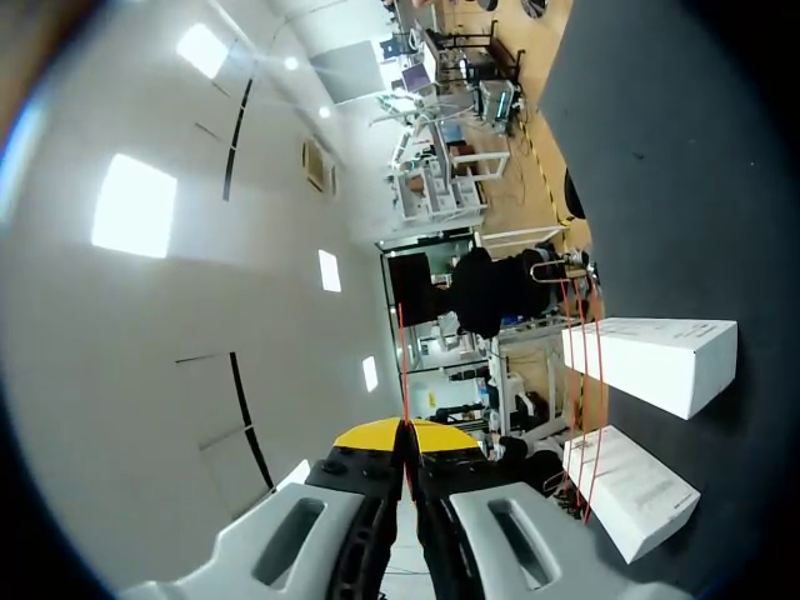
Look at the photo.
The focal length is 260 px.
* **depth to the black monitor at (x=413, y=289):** 87.7 in.
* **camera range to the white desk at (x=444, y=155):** 97.3 in.
